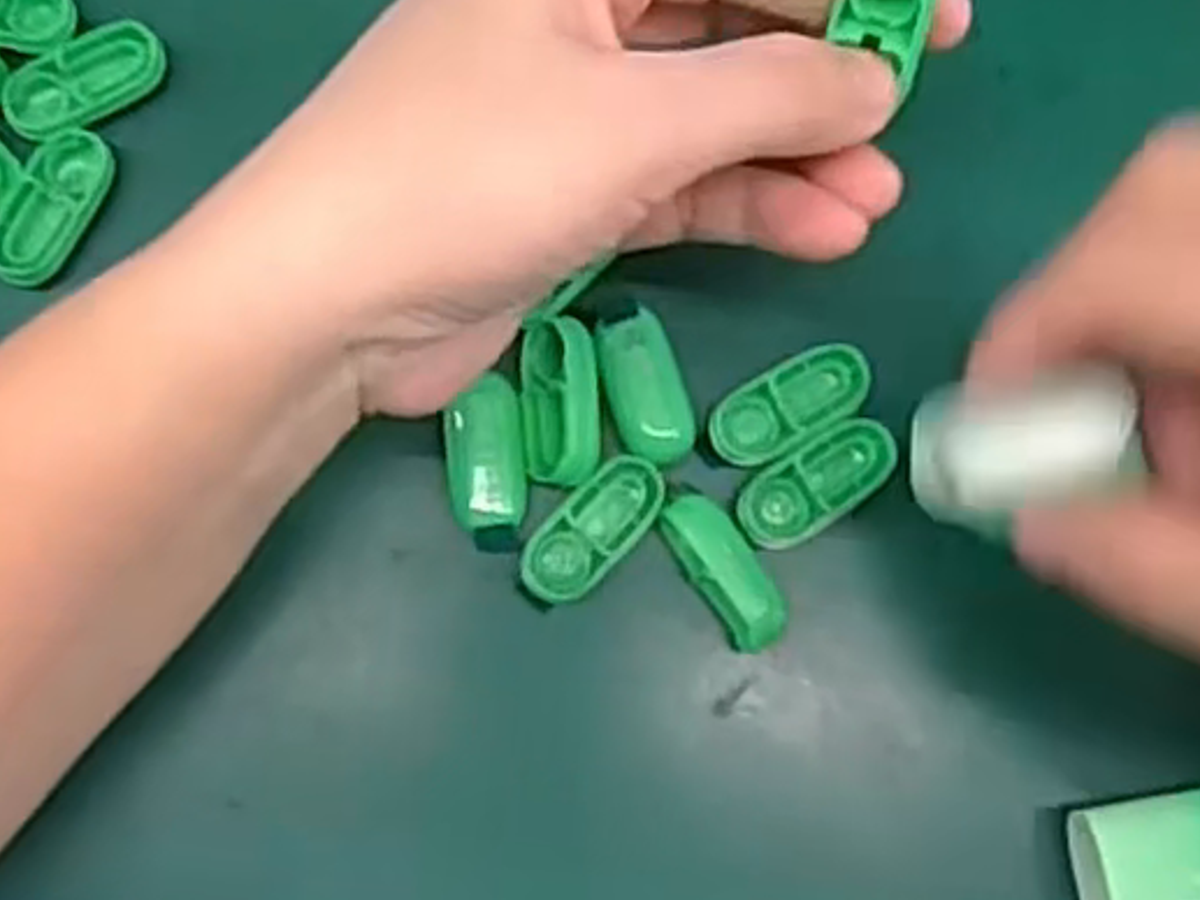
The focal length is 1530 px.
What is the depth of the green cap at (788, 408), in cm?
31.0
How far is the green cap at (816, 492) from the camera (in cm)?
30.9
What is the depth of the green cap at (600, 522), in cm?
30.5
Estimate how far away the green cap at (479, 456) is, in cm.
30.6
